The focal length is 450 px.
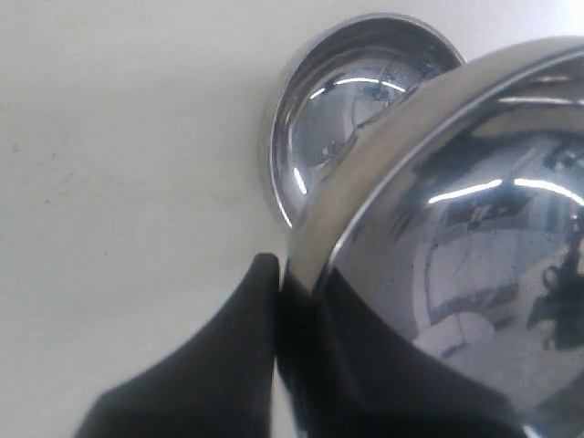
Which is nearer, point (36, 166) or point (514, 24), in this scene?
point (36, 166)

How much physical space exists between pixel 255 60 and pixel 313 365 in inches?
9.22

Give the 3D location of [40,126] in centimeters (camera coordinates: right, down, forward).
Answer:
(-12.9, -3.7, 23.4)

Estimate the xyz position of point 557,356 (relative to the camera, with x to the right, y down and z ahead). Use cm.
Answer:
(9.7, 5.7, 16.5)

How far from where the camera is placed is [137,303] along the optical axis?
0.851 ft

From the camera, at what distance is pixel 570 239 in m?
0.168

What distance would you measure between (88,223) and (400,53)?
0.643 ft

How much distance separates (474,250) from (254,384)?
0.123 meters

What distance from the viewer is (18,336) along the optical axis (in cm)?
23.8

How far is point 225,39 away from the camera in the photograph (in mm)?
266

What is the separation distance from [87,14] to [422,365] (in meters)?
0.244

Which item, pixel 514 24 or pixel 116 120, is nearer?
pixel 116 120

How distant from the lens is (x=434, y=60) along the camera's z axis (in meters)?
0.256

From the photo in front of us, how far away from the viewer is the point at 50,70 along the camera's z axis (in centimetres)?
23.4

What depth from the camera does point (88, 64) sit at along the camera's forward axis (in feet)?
0.787

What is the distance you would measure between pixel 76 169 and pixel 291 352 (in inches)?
7.25

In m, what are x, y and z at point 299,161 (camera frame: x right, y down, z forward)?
(0.006, -0.022, 0.269)

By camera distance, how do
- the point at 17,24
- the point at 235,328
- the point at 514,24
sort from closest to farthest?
1. the point at 235,328
2. the point at 17,24
3. the point at 514,24

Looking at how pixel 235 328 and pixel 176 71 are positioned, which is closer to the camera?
pixel 235 328

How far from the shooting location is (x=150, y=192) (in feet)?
0.841

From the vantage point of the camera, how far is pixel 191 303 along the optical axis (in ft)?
0.889

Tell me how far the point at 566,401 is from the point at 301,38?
23.1 centimetres

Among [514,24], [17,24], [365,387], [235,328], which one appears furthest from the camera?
[514,24]
